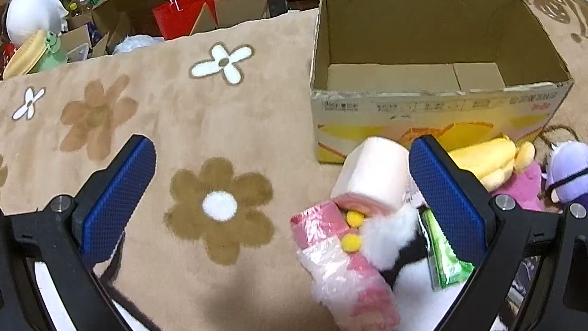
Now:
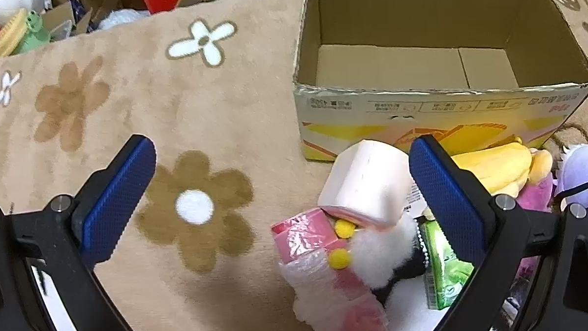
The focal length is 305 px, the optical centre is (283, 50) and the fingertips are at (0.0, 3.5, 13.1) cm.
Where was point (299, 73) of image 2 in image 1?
[314, 81]
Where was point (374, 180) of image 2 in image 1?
[379, 172]
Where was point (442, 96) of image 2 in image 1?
[431, 96]
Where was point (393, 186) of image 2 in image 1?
[396, 177]
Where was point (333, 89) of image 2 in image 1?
[343, 93]
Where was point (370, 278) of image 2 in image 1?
[379, 260]
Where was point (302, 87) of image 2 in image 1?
[318, 92]
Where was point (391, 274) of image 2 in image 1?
[397, 255]
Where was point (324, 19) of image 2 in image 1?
[332, 42]
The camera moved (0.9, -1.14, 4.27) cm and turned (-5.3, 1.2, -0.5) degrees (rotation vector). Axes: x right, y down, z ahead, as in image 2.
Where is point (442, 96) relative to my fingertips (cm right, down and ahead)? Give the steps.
In image 1: (431, 96)
Lens distortion: significant, but it mostly cancels in the depth
Without the rotation = (431, 96) rotated by (5.3, -1.2, 0.5) degrees = (422, 68)
Shift in y = 68 - 96 = -28 px
Pixels from centre = 68 - 50 = 18 px
Depth = (focal length * move down - pixels from centre * move ahead) / shift = (305 * (-1.14) - 18 * 4.27) / (-28) = (-347.7 - 76.86) / (-28) = -424.56 / (-28) = 15.2 cm
Right of the camera: about 8.9 cm
Down from the camera: about 2.5 cm
Offset = (right, down, depth) - fingertips = (8.9, 2.5, 15.2) - (0.0, 3.5, 13.1) = (8.9, -1.0, 2.1) cm
Between the fingers? no
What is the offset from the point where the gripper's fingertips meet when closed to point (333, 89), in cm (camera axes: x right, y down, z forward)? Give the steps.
In image 1: (343, 93)
Lens distortion: small
Without the rotation = (343, 93) rotated by (5.3, -1.2, 0.5) degrees = (336, 65)
Shift in y = 65 - 89 = -24 px
Pixels from centre = 65 - 50 = 15 px
Depth = (focal length * move down - pixels from centre * move ahead) / shift = (305 * (-1.14) - 15 * 4.27) / (-24) = (-347.7 - 64.05) / (-24) = -411.75 / (-24) = 17.2 cm
Right of the camera = (x - centre x) * depth / focal length = (333 - 283) * 17.2 / 305 = 2.8 cm
Down from the camera = (y - centre y) * depth / focal length = (89 - 50) * 17.2 / 305 = 2.2 cm
Offset = (right, down, depth) - fingertips = (2.8, 2.2, 17.2) - (0.0, 3.5, 13.1) = (2.8, -1.3, 4.1) cm
Between the fingers? no
